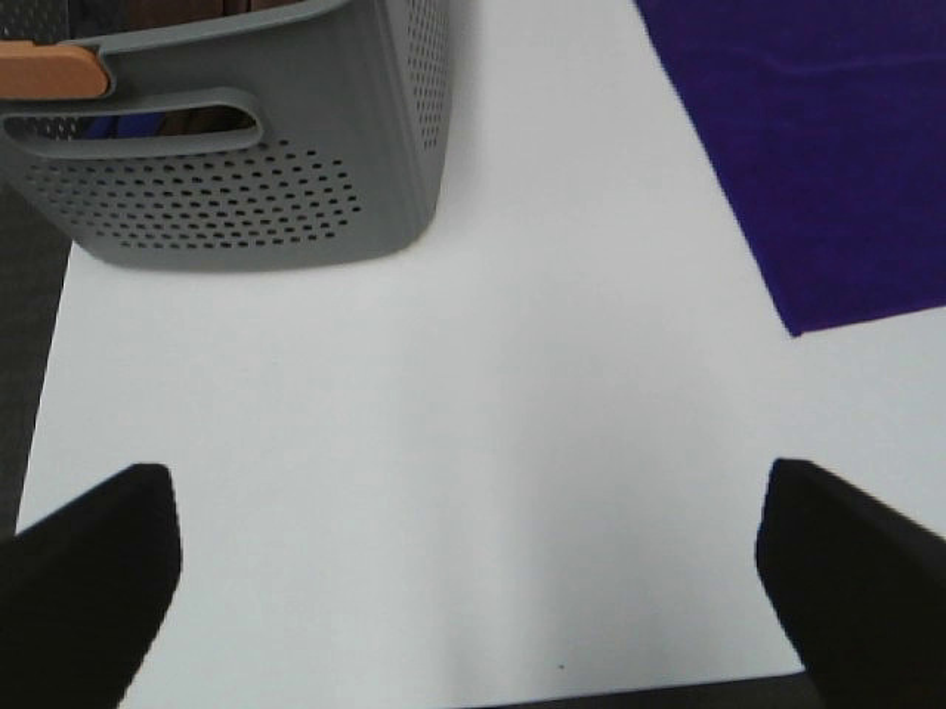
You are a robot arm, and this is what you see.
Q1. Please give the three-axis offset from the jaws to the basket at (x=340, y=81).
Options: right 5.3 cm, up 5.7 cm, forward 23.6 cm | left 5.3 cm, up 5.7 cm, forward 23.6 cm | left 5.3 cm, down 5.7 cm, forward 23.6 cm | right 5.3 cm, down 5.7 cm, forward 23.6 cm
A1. left 5.3 cm, up 5.7 cm, forward 23.6 cm

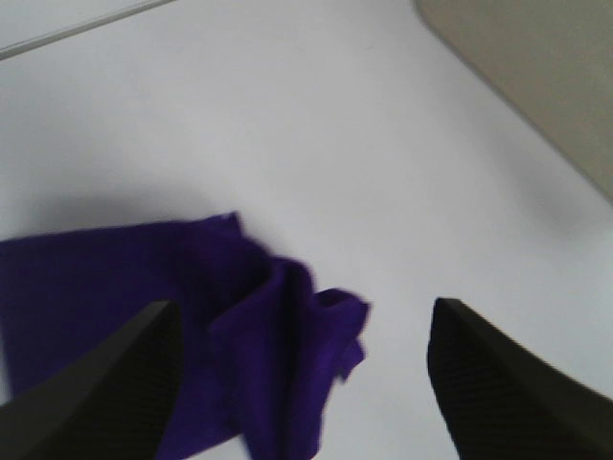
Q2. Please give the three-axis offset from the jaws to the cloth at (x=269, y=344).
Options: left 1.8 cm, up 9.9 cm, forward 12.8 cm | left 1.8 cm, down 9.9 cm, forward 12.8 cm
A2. left 1.8 cm, down 9.9 cm, forward 12.8 cm

